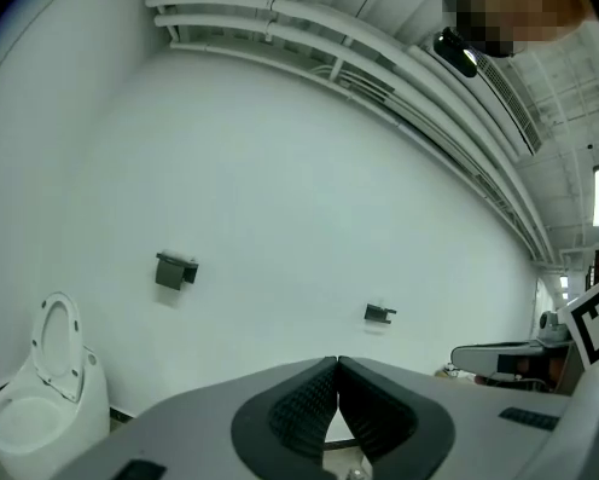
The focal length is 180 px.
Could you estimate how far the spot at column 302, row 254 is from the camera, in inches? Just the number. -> 38.1
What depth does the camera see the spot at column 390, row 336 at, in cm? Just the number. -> 99.0
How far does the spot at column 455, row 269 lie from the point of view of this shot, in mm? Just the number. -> 1199
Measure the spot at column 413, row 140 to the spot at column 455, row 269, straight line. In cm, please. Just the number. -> 117.8
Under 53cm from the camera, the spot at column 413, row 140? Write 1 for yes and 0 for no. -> 0
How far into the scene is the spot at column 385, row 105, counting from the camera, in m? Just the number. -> 1.218
